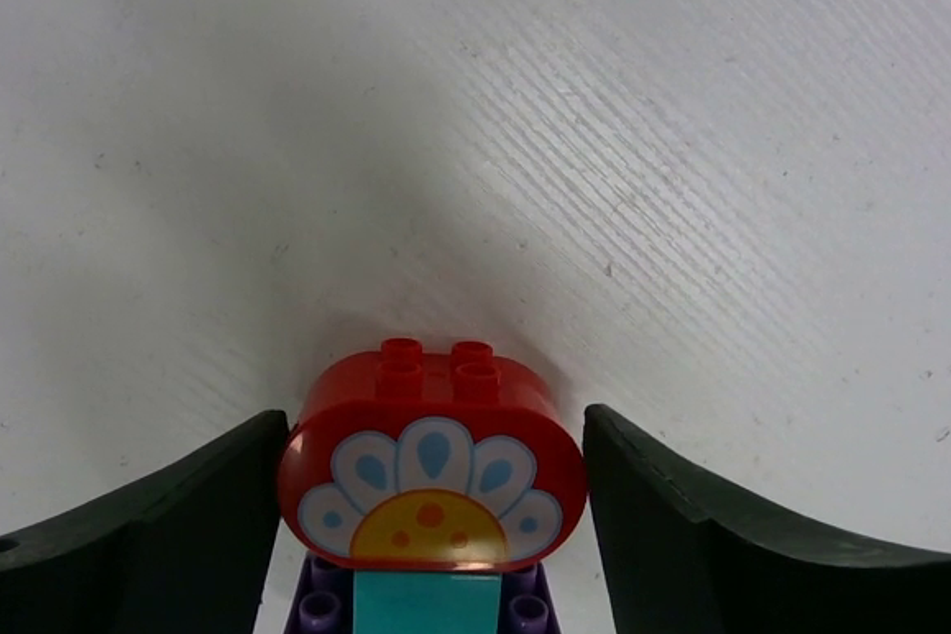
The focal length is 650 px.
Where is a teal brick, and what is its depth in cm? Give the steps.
Pixel: (426, 608)
Edge pixels: (353, 608), (498, 612)
Span in the image = sqrt((498 - 353)^2 + (612 - 608)^2) = 145 px
Real span ≈ 3.1 cm
Distance = focal length * real span / span in the image = 650 * 3.1 / 145 = 13.9 cm
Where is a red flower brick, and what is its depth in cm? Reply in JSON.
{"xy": [431, 455], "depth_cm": 12.7}
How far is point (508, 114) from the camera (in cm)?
14.3
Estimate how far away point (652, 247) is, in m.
0.153
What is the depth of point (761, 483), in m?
0.174
